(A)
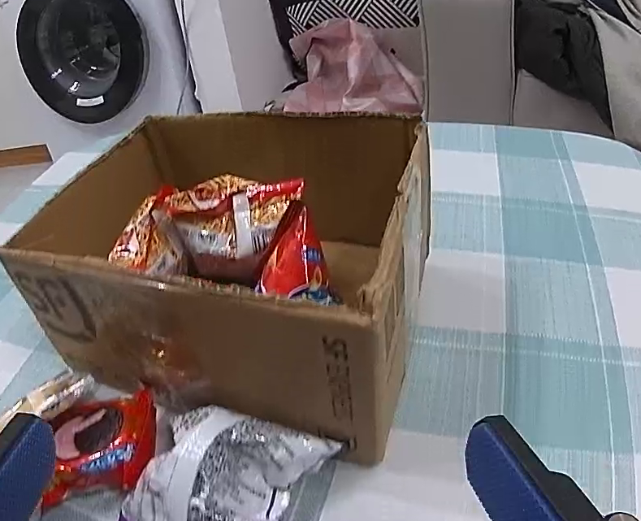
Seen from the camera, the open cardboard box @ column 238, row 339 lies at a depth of 210 mm.
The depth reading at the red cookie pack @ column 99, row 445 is 237 mm.
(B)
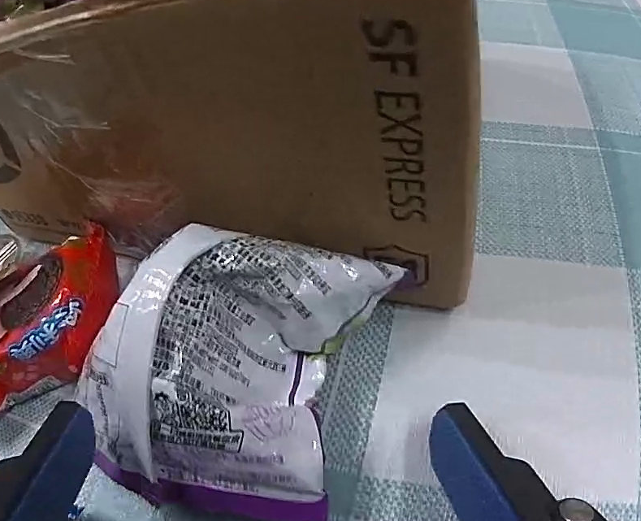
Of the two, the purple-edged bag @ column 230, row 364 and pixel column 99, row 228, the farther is pixel column 99, row 228.
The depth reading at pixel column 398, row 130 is 111 mm.
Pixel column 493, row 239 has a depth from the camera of 184 mm.
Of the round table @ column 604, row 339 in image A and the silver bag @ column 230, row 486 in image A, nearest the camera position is the silver bag.
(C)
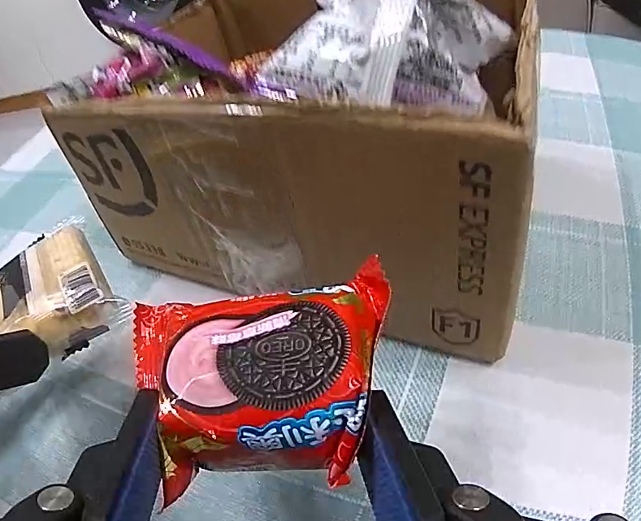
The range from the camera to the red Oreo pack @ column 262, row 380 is 105 mm.
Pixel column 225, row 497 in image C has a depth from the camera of 177 mm.
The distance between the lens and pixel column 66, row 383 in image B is 168 mm.
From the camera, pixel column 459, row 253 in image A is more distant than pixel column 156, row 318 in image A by 161 mm.
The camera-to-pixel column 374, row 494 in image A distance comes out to 239 mm.
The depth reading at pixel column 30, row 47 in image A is 1433 mm.
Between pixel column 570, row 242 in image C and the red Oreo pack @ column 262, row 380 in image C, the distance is 205 mm.
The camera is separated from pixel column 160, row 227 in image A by 306 mm.
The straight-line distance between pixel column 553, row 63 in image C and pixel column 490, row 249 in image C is 341 mm.
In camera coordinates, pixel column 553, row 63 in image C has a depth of 397 mm.
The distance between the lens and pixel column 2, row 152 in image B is 164 mm.
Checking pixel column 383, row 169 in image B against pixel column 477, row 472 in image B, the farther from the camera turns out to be pixel column 383, row 169 in image B.
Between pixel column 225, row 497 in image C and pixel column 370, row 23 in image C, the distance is 192 mm.
